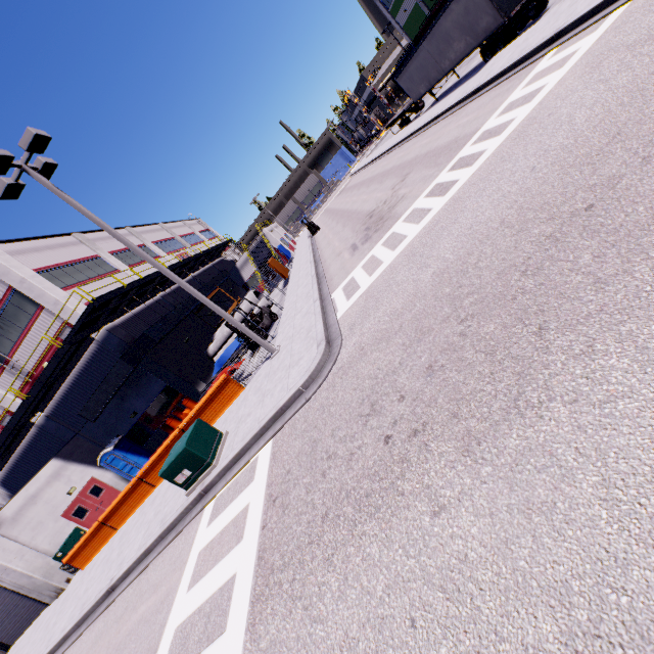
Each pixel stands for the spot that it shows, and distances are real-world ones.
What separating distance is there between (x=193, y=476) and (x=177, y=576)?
8.52 feet

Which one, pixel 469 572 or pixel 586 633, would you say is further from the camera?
pixel 469 572

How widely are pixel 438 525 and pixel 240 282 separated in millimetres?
43200

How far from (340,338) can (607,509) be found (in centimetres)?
660

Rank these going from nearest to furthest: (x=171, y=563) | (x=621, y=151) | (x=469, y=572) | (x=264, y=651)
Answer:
(x=469, y=572), (x=264, y=651), (x=621, y=151), (x=171, y=563)

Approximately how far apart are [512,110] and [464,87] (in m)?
11.1

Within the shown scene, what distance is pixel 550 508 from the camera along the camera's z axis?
2566 mm

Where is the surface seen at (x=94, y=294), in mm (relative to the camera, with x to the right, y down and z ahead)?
(-15685, -2172, 22062)

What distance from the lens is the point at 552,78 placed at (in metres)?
8.76

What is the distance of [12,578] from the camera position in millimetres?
15805

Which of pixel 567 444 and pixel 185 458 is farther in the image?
pixel 185 458

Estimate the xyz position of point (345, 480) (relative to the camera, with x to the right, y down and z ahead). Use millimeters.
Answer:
(277, 2251, 4785)

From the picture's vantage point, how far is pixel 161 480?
14359mm

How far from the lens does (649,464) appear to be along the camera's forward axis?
2271mm

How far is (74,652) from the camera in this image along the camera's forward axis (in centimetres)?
972

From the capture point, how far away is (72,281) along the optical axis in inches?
854

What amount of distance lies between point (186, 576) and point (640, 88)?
12.3 metres

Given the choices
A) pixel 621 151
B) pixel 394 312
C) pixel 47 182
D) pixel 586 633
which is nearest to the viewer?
pixel 586 633

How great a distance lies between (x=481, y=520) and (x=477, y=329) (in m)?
2.51

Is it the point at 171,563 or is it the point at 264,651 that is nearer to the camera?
the point at 264,651

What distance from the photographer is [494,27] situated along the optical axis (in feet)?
54.4

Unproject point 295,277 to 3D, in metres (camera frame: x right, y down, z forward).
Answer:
(-2.27, -3.60, 23.78)

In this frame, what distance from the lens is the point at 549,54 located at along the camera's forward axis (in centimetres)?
1034
